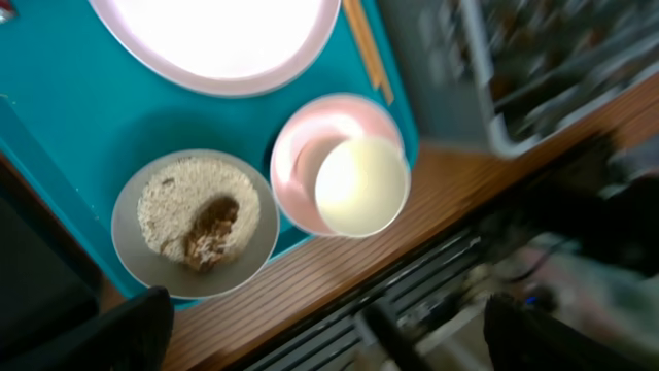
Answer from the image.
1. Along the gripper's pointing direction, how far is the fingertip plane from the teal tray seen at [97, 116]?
The teal tray seen at [97, 116]: 17.9 cm.
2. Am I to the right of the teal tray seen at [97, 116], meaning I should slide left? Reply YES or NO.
YES
